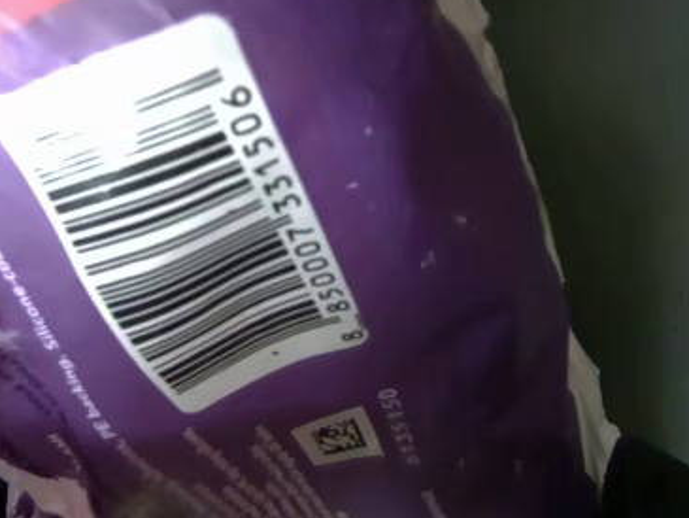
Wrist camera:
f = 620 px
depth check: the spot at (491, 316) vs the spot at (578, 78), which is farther The spot at (578, 78)
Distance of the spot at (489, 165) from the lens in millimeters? 64mm
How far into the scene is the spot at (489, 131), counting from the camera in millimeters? 63mm
